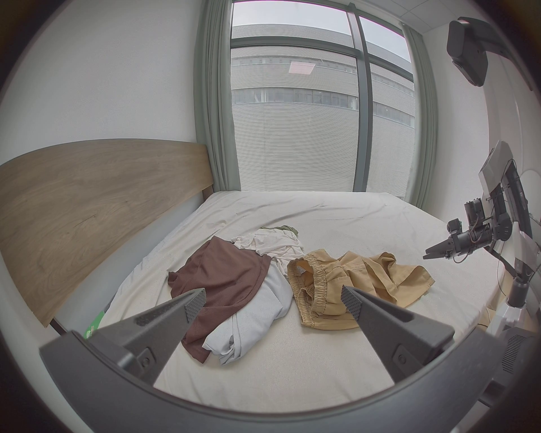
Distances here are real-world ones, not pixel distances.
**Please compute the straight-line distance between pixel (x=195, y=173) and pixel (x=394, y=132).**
206.8 cm

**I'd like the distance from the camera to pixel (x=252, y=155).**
140.2 cm

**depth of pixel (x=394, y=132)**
118.7 cm

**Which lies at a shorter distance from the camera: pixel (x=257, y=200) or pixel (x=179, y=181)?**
Pixel (x=179, y=181)

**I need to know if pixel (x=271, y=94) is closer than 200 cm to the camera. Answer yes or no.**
Yes

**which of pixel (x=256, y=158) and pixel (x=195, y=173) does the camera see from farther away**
Pixel (x=256, y=158)

